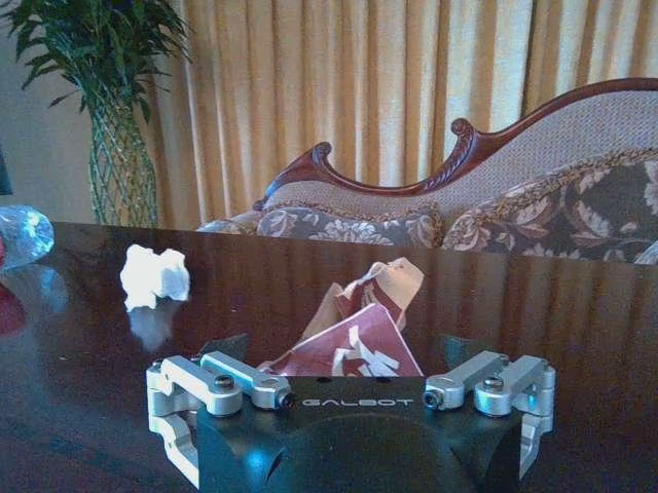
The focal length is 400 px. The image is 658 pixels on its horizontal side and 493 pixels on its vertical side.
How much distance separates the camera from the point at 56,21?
5.433ft

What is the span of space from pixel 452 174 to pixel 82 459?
155.7 centimetres

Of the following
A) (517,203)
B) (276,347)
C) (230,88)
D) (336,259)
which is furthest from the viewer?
(230,88)

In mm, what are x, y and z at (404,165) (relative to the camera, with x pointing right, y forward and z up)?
(423, 2149, 442)

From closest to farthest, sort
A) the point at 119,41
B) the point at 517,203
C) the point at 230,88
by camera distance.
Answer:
the point at 517,203 → the point at 119,41 → the point at 230,88

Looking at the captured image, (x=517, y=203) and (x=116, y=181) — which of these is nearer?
(x=517, y=203)

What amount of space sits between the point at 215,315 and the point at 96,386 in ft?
0.348

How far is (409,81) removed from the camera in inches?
79.64

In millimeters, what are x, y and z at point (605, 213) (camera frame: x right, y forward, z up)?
(815, 1163, 103)

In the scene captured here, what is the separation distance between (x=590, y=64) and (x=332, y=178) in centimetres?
127.1

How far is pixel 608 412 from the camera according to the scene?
0.205 meters

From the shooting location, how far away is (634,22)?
66.70 inches

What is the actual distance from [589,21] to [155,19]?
6.337ft

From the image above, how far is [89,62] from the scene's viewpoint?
1752 millimetres

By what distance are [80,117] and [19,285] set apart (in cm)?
263.8

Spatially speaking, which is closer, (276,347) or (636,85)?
(276,347)

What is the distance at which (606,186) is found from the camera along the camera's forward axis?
1160mm

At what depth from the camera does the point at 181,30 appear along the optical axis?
1946 millimetres

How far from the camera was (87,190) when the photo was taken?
2655 mm

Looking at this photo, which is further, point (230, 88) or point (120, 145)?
point (230, 88)

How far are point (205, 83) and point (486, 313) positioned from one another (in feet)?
8.185

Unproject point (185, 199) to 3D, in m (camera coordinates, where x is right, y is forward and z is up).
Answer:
(-0.935, 2.694, 0.328)

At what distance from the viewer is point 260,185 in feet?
8.206
